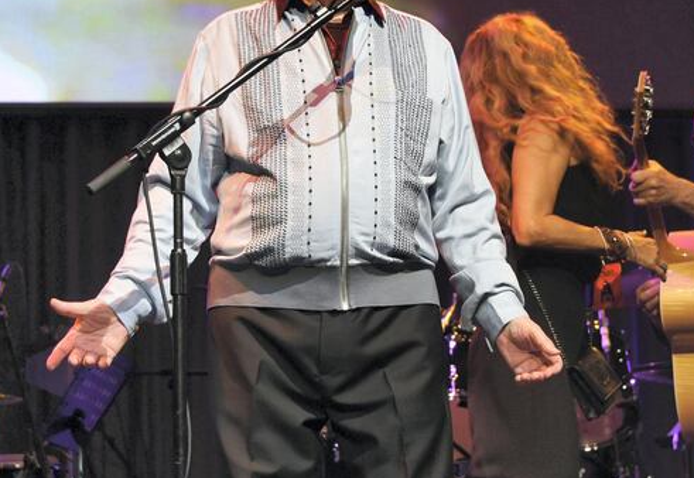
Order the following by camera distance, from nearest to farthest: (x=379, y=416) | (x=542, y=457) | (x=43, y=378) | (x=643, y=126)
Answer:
(x=379, y=416) < (x=542, y=457) < (x=643, y=126) < (x=43, y=378)

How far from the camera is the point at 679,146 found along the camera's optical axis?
22.6 feet

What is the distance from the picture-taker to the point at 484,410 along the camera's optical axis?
3546 millimetres

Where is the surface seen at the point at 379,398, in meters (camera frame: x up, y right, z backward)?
(-0.27, 0.06, -2.49)

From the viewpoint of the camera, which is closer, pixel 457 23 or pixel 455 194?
pixel 455 194

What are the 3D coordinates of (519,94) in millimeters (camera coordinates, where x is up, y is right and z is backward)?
(390, 464, -3893)

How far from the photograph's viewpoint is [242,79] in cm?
250

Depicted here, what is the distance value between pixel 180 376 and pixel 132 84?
3.95 m

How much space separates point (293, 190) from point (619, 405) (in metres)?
3.09

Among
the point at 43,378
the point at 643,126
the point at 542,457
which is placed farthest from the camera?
the point at 43,378

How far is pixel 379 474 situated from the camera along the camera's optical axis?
97.7 inches

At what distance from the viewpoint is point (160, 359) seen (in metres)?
6.82

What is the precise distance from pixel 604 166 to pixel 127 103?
2850 millimetres

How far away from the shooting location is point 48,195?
6735 mm

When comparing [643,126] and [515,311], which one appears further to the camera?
[643,126]

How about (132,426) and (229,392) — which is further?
(132,426)

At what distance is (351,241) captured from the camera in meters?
2.51

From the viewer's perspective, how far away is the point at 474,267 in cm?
268

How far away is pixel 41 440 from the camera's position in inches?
242

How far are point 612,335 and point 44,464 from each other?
2361 millimetres

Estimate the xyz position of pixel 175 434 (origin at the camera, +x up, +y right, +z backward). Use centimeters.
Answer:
(-31, -27, -234)

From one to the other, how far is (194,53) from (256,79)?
201mm

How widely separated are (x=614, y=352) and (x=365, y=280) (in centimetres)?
297
